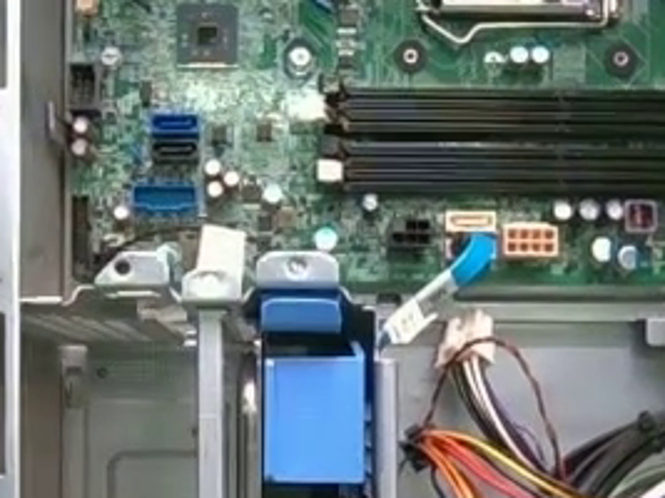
### Give the pixel coordinates of the motherboard. If something is missing from the image, reply can't see it.
494,11

### I'd like the distance from the camera to point 524,389. Measure in millimeters. Roughly is fine.
358mm

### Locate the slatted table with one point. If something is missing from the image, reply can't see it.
can't see it

### Let me know the depth of point 354,88. Measure in millimeters. Roughly is fine.
355mm

